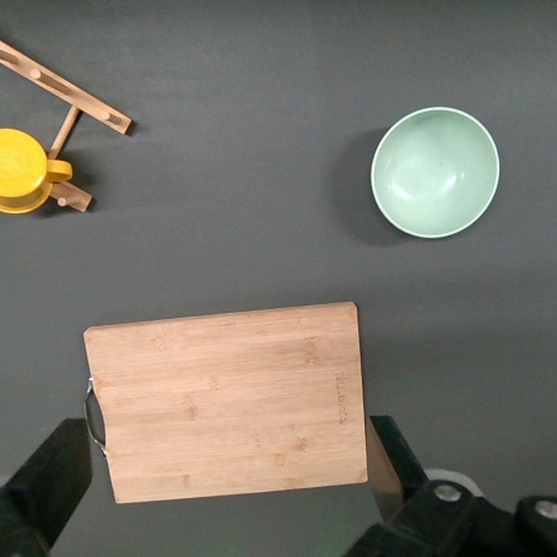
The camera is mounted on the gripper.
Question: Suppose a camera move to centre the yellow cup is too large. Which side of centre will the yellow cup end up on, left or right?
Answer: Right

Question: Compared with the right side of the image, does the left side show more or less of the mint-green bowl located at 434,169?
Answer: Less

